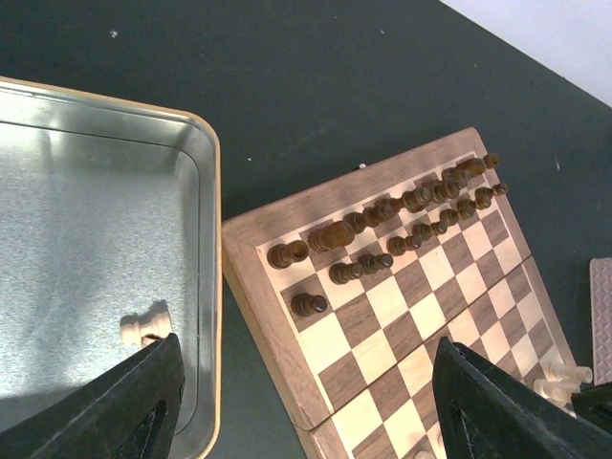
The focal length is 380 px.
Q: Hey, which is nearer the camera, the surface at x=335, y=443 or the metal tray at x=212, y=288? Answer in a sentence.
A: Depth-wise, of the surface at x=335, y=443 and the metal tray at x=212, y=288, the nearer is the metal tray at x=212, y=288.
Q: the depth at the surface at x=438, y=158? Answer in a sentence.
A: The distance from the camera to the surface at x=438, y=158 is 34.3 centimetres.
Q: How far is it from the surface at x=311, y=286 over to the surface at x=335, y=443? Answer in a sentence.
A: The segment joining the surface at x=311, y=286 and the surface at x=335, y=443 has a length of 10.3 centimetres.
